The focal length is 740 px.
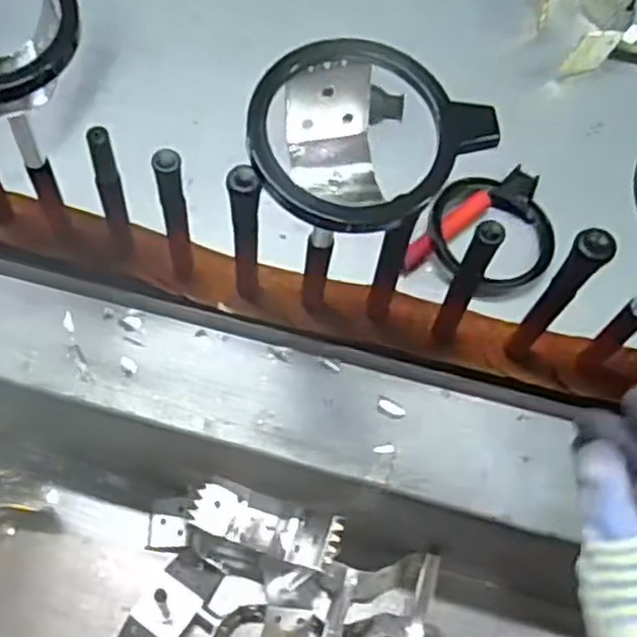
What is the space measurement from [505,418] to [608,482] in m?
0.175

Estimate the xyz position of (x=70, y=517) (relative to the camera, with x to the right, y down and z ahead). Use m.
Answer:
(-0.233, 0.187, 0.673)

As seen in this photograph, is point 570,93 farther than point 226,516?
Yes

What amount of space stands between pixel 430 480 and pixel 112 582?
0.314 meters

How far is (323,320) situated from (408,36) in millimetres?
382

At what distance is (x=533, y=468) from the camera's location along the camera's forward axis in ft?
1.771

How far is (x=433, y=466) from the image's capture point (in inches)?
21.18

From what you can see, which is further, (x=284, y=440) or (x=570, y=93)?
(x=570, y=93)

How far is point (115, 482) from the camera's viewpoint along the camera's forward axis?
69.6 cm

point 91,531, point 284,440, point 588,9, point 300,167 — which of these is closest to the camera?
point 300,167

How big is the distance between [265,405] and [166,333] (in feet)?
0.321

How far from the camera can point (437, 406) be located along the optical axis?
0.559 m

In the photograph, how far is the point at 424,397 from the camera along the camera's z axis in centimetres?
56.1

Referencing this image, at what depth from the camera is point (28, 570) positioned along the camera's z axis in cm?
65.5

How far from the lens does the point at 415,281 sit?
615mm

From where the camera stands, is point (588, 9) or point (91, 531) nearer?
point (91, 531)

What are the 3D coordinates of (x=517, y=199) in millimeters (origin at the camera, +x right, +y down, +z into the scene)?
(163, -97, 636)

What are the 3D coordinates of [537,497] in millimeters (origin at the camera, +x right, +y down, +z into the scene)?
(153, 126, 528)

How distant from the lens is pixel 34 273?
0.594 metres

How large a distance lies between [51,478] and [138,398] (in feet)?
0.687

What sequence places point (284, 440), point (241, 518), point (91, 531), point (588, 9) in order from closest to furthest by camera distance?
point (284, 440) < point (241, 518) < point (91, 531) < point (588, 9)

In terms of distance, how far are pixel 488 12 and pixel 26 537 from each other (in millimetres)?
679

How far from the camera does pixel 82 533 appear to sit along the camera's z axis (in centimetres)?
66.6
